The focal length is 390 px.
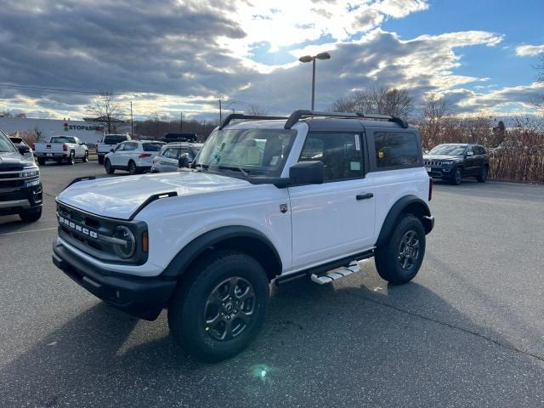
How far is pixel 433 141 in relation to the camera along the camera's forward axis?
26.6 metres

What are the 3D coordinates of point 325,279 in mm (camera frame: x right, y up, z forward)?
(534, -744, 3844)

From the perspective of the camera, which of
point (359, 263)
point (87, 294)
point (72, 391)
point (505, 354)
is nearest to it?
point (72, 391)

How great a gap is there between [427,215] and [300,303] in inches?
83.9

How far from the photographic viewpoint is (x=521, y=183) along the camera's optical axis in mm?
19281

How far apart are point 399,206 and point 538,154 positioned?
19391mm

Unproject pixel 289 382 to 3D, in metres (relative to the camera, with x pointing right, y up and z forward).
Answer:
(0.13, -1.30, 2.82)

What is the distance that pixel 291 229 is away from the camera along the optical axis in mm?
3443

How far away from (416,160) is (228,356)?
11.1 ft

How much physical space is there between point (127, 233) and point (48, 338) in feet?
4.97

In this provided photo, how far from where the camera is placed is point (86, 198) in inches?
126

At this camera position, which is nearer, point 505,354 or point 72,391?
point 72,391

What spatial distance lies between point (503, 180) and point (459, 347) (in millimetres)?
19992

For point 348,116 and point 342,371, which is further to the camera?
point 348,116

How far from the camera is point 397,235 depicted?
4535mm

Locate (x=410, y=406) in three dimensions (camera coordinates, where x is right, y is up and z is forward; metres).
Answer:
(0.92, -1.35, 2.58)

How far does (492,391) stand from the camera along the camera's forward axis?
9.04ft

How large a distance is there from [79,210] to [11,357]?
4.19ft

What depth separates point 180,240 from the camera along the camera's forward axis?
2.77 m

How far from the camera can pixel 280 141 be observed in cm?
375

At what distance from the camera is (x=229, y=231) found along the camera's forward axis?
2969mm

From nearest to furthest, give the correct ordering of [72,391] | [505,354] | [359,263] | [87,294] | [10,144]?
[72,391], [505,354], [87,294], [359,263], [10,144]

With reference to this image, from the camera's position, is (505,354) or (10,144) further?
(10,144)
